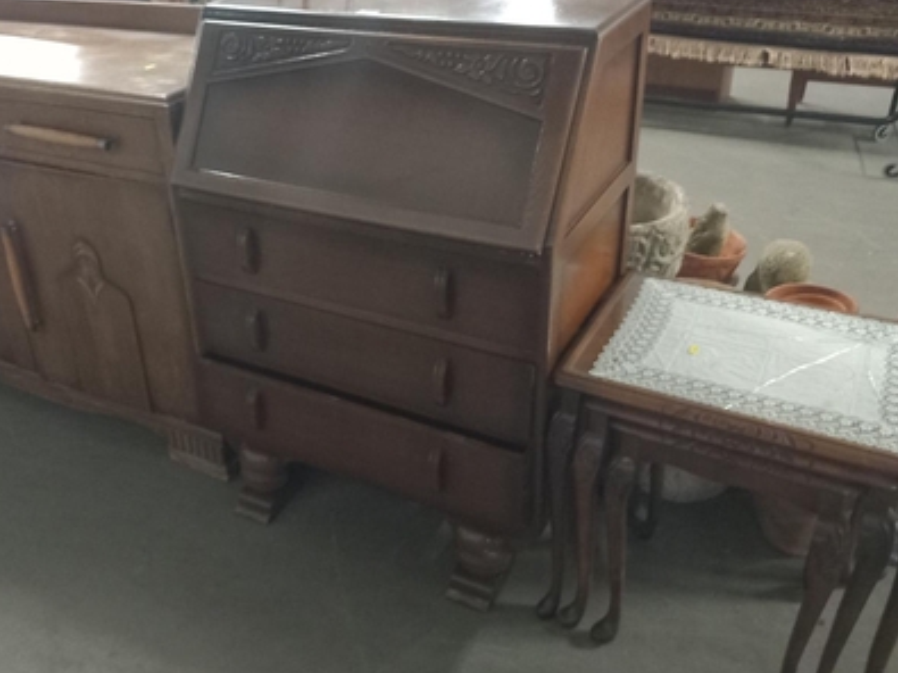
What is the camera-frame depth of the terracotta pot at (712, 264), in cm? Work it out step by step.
Edge pixels: (683, 256), (745, 256)
Real size across the line of sight: about 13.5 cm
Size in the image = 745 - 683 = 62 px
Focal length: about 850 px
Distance = focal length * real size / size in the image = 850 * 13.5 / 62 = 185.1 cm
